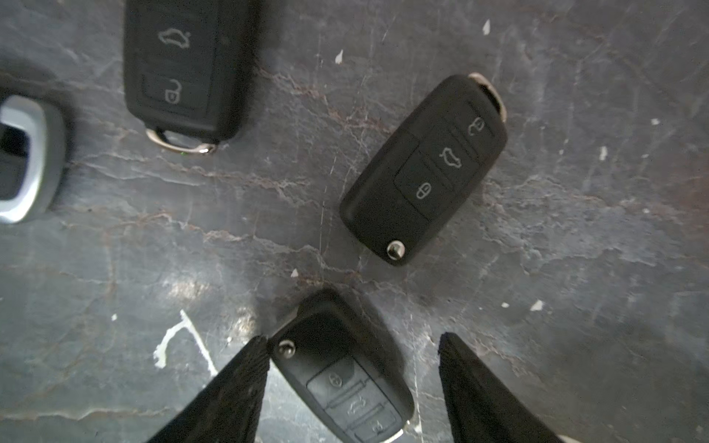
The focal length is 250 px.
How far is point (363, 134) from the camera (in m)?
0.10
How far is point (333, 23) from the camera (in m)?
0.09
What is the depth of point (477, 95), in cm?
8.3
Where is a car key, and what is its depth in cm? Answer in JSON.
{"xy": [441, 151], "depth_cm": 8.3}
